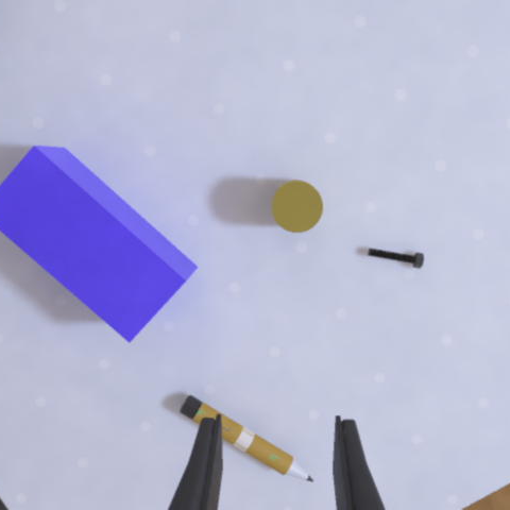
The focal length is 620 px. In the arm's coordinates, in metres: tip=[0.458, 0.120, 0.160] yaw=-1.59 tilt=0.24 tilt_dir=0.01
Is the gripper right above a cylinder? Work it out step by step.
Cylinder: at (296, 206)
Where the gripper would land: (283, 247)
Offset right in the image ≈ 0.007 m
Offset up in the image ≈ 0.025 m
Image right, in the arm's axes = (cos(yaw), sin(yaw)) = (cos(-1.59), sin(-1.59)) = (-0.019, -1.000)
Image up, in the arm's axes = (-sin(yaw), cos(yaw)) = (1.000, -0.019)
Move = offset right × image right + offset up × image up = 0.007 × (-0.019, -1.000) + 0.025 × (1.000, -0.019) = (0.025, -0.007) m
Target = tip + move = (0.458, 0.120) + (0.025, -0.007) = (0.483, 0.113) m
Length of the move = √(0.025² + (-0.007)²) = 0.026 m
Lined up (within 0.02 m)? 0.026 ≥ 0.02, so no
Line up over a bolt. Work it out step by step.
Bolt: at (398, 257)
Where the gripper would land: (283, 247)
Offset right in the image ≈ 0.065 m
Offset up in the image ≈ -0.005 m
Image right, in the arm's axes = (cos(yaw), sin(yaw)) = (cos(-1.59), sin(-1.59)) = (-0.019, -1.000)
Image up, in the arm's axes = (-sin(yaw), cos(yaw)) = (1.000, -0.019)
Move = offset right × image right + offset up × image up = 0.065 × (-0.019, -1.000) + (-0.005) × (1.000, -0.019) = (-0.006, -0.065) m
Target = tip + move = (0.458, 0.120) + (-0.006, -0.065) = (0.452, 0.055) m
Length of the move = √((-0.006)² + (-0.065)²) = 0.065 m
Lined up before moving (within 0.02 m)? 0.065 ≥ 0.02, so no
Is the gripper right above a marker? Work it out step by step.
Marker: at (245, 440)
Where the gripper would land: (283, 247)
Offset right in the image ≈ -0.020 m
Offset up in the image ≈ -0.112 m
Image right, in the arm's axes = (cos(yaw), sin(yaw)) = (cos(-1.59), sin(-1.59)) = (-0.019, -1.000)
Image up, in the arm's axes = (-sin(yaw), cos(yaw)) = (1.000, -0.019)
Move = offset right × image right + offset up × image up = -0.020 × (-0.019, -1.000) + (-0.112) × (1.000, -0.019) = (-0.112, 0.022) m
Target = tip + move = (0.458, 0.120) + (-0.112, 0.022) = (0.346, 0.142) m
Length of the move = √((-0.112)² + 0.022²) = 0.114 m
Lined up (within 0.02 m)? 0.114 ≥ 0.02, so no
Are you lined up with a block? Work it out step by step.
Block: at (87, 238)
Where the gripper would land: (283, 247)
Offset right in the image ≈ -0.098 m
Offset up in the image ≈ 0.008 m
Image right, in the arm's axes = (cos(yaw), sin(yaw)) = (cos(-1.59), sin(-1.59)) = (-0.019, -1.000)
Image up, in the arm's axes = (-sin(yaw), cos(yaw)) = (1.000, -0.019)
Move = offset right × image right + offset up × image up = -0.098 × (-0.019, -1.000) + 0.008 × (1.000, -0.019) = (0.010, 0.098) m
Target = tip + move = (0.458, 0.120) + (0.010, 0.098) = (0.468, 0.218) m
Length of the move = √(0.010² + 0.098²) = 0.099 m
Lined up (within 0.02 m)? 0.099 ≥ 0.02, so no
